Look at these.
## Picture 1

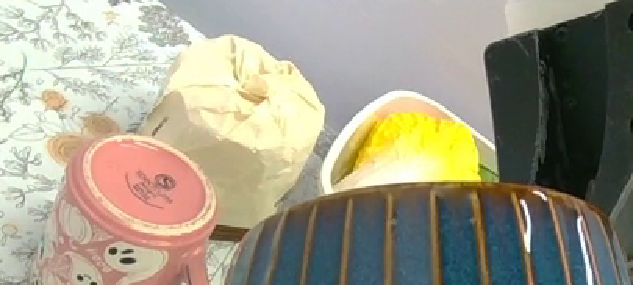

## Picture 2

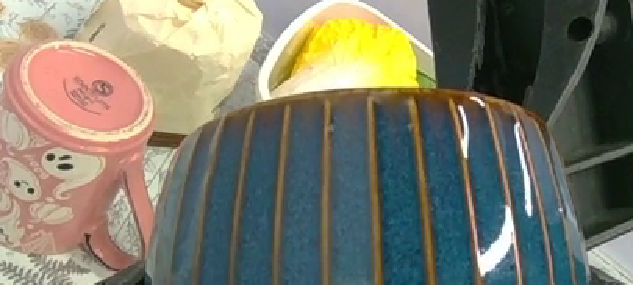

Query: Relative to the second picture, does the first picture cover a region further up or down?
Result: up
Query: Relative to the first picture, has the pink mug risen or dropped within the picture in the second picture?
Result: risen
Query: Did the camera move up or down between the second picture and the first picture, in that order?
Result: up
